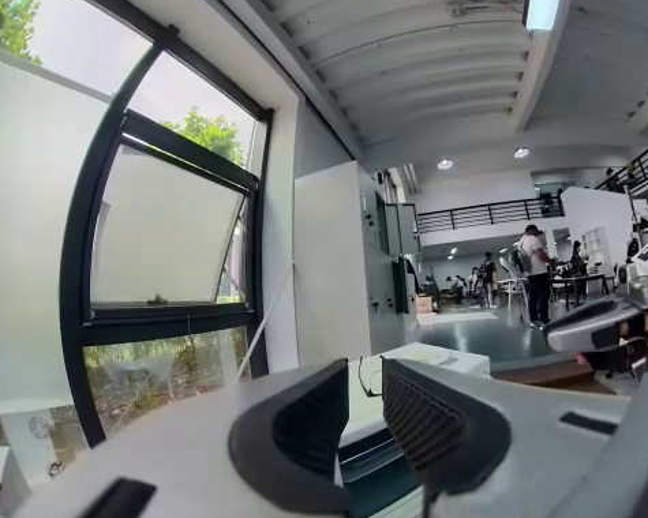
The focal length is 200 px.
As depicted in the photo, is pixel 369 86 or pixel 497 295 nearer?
pixel 369 86

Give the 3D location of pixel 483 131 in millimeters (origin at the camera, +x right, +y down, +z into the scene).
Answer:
(1637, -1399, 1568)

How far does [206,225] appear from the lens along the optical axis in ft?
3.908

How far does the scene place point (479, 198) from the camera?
4.510 metres

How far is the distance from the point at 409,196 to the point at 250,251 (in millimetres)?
5553

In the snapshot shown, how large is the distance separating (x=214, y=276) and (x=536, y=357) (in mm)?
2959

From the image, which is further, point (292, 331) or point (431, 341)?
point (431, 341)

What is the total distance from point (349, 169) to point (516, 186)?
6.084 m

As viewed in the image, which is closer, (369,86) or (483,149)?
(369,86)

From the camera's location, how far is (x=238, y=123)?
4.324 feet

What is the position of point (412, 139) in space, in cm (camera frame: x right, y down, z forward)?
(97.5, -139.7, 202.5)

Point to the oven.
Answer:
(381, 468)

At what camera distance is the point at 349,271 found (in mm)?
970

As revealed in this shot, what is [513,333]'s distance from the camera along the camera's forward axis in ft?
6.775

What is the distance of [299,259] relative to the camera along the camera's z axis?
1135 millimetres

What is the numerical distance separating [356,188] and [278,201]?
20.25 inches

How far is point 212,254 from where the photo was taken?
1.267 m

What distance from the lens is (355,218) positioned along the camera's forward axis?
0.986 m
